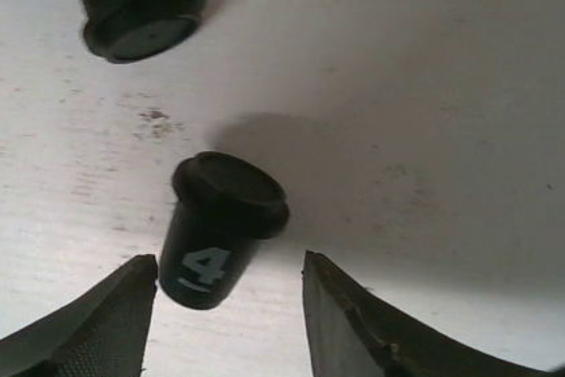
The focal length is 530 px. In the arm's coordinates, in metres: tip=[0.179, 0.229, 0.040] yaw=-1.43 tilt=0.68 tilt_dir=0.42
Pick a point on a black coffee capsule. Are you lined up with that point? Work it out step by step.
Black coffee capsule: pixel (230, 207)
Where the gripper would land if it went straight down: (210, 271)
Error right in the image ≈ 0.007 m
Error up in the image ≈ 0.019 m
Image right, in the arm's axes = (cos(yaw), sin(yaw)) = (cos(-1.43), sin(-1.43)) = (0.140, -0.990)
Image up, in the arm's axes = (-sin(yaw), cos(yaw)) = (0.990, 0.140)
Move = error right · image right + error up · image up = 0.007 · (0.140, -0.990) + 0.019 · (0.990, 0.140) = (0.020, -0.004) m
New position = tip + move = (0.179, 0.229) + (0.020, -0.004) = (0.199, 0.225) m
Distance to move = √(0.020² + (-0.004)²) = 0.02040 m
Lined up (within 0.02 m)? 0.02040 ≥ 0.02, so no
